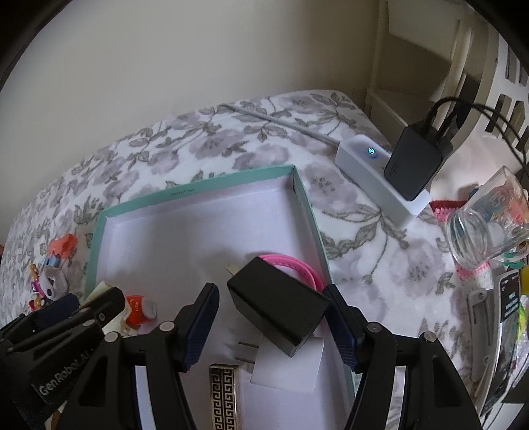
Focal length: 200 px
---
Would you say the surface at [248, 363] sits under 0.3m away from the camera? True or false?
true

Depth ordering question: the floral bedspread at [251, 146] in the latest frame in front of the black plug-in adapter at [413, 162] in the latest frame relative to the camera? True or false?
false

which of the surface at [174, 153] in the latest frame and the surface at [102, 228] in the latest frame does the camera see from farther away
The farther one is the surface at [174, 153] in the latest frame.

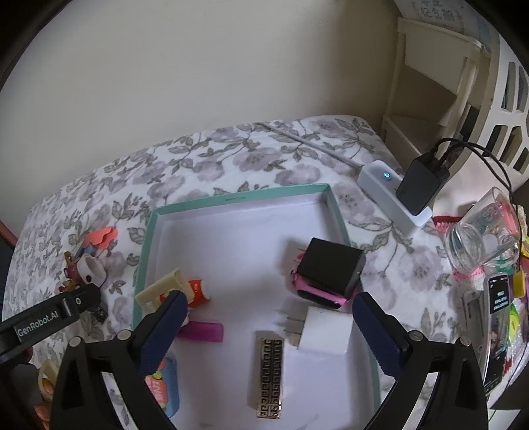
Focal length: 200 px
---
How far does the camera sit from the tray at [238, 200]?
Close to 0.244m.

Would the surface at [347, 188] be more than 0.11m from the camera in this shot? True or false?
true

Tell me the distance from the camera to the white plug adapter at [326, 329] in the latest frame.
The camera is 0.151m from the white plug adapter at [326, 329] in the latest frame.

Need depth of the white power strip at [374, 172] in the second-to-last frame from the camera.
Around 0.178m.

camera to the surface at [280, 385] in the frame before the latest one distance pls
Somewhere near 0.103m.

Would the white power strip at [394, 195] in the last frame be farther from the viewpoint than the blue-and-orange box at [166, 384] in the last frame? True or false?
true

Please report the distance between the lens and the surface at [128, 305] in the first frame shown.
About 0.128m.

